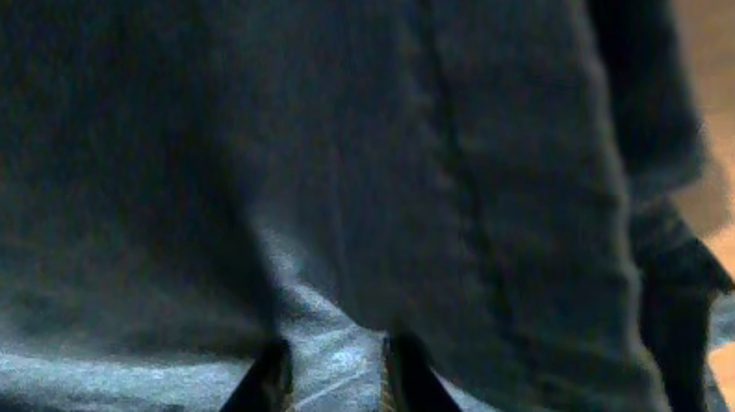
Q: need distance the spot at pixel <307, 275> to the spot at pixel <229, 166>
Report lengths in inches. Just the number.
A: 1.0
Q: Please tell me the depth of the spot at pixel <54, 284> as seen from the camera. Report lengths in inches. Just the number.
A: 4.0
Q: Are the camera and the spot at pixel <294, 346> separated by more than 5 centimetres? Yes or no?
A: yes
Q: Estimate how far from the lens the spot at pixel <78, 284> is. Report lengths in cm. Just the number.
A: 10.2
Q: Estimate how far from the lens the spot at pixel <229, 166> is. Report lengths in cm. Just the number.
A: 9.6
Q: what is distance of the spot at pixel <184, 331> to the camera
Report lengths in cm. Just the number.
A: 10.8
